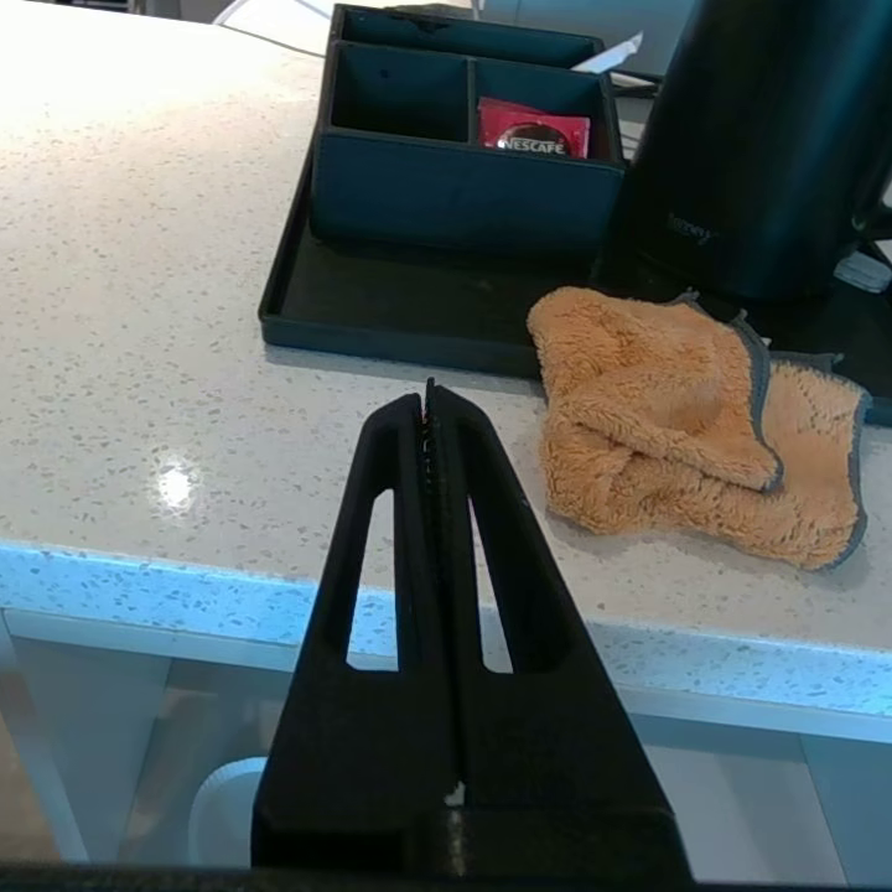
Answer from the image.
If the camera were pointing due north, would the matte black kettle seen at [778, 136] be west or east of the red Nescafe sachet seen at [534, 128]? east
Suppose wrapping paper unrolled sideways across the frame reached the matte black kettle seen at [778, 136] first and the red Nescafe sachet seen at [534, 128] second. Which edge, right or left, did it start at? right
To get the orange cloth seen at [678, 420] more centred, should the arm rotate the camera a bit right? yes
